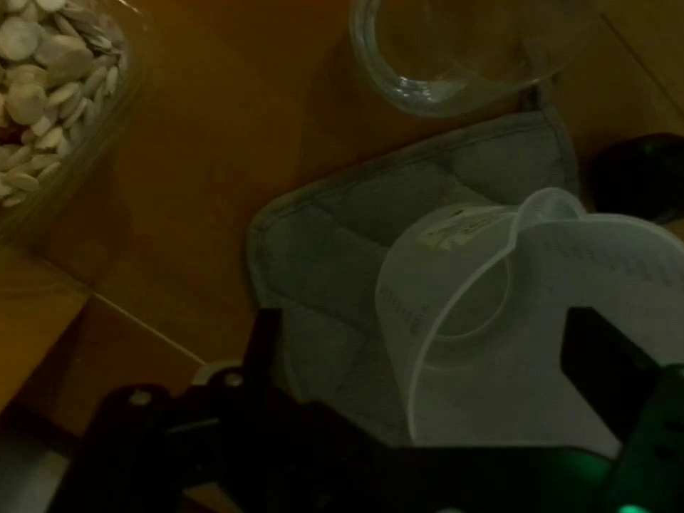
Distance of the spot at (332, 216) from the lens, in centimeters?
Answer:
30.6
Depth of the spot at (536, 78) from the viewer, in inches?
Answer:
12.2
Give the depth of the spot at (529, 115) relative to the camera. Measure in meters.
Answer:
0.312
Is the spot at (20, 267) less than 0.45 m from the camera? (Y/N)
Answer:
Y.
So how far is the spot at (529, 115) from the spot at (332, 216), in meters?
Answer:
0.130
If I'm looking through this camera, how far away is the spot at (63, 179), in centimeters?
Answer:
26.1
